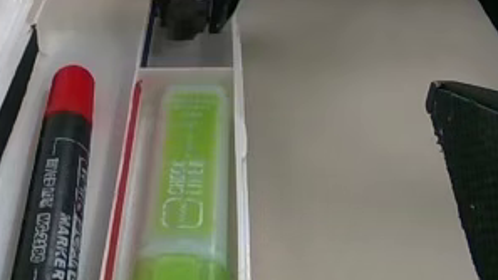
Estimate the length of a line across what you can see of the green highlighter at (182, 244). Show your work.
Physical size ~ 2.3 cm
Edge pixels: (141, 242), (225, 247)
Apparent size = sqrt((225 - 141)**2 + (247 - 242)**2) = 84 px
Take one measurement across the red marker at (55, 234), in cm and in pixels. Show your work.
Physical size ~ 1.7 cm
Edge pixels: (22, 227), (79, 239)
Apparent size = sqrt((79 - 22)**2 + (239 - 227)**2) = 58 px
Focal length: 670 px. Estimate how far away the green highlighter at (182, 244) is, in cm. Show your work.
Depth = focal length * physical size / apparent size = 670 * 2.3 / 84 = 18.3 cm
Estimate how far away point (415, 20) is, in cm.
29.4
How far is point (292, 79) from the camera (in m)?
0.266
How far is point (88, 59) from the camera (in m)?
0.279
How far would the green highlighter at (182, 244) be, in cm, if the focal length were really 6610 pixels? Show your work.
Depth = focal length * physical size / apparent size = 6610 * 2.3 / 84 = 181.0 cm
